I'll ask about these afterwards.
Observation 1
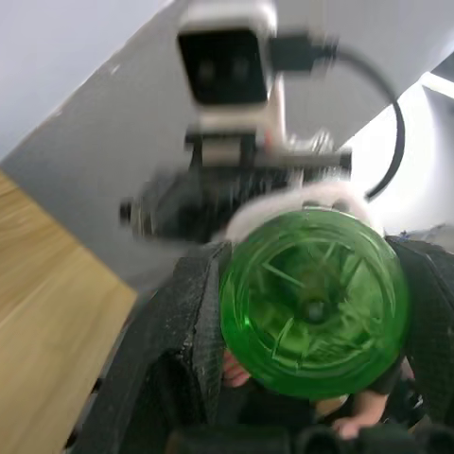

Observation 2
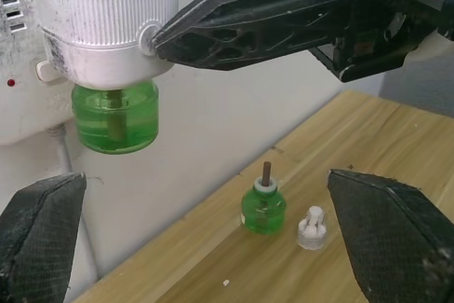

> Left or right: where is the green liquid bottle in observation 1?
right
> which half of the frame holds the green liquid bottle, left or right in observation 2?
left
